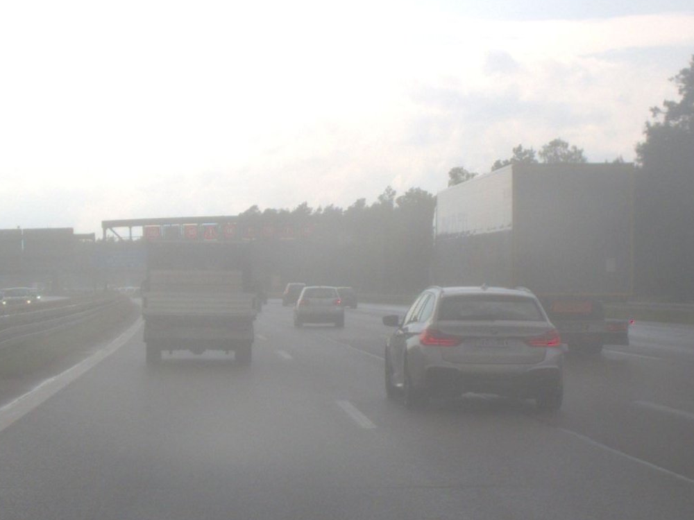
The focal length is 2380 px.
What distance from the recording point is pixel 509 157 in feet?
159

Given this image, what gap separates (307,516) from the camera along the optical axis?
1527 cm

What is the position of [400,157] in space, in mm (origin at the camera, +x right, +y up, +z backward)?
(1101, 2079, -48632)

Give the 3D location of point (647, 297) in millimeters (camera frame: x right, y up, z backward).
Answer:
(6086, -750, -48506)

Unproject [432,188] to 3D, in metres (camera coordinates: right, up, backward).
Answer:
(1.72, 1.46, -48.56)

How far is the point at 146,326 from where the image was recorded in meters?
41.7

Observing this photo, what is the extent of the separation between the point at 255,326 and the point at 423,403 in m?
15.7

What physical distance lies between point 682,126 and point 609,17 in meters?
2.62

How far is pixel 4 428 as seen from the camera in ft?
79.7

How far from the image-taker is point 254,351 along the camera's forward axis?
42016 millimetres

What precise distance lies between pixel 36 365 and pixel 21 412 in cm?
1160

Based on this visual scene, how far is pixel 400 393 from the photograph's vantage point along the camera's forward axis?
86.3ft

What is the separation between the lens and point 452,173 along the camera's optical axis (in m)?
48.4

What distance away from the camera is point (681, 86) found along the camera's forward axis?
158ft

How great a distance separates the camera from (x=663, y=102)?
48355 mm
